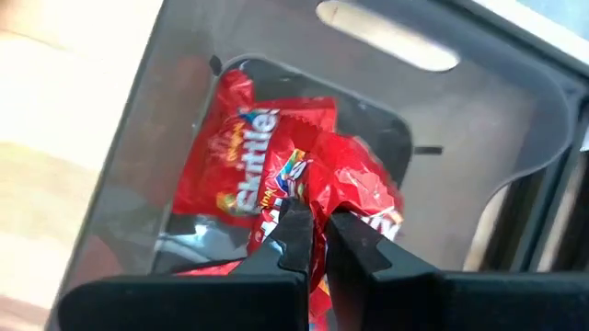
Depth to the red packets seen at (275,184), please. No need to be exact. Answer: about 125 millimeters
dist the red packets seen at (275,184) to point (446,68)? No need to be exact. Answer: about 135 millimeters
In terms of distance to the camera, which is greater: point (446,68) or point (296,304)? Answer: point (446,68)
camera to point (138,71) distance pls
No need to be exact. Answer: about 154 millimeters
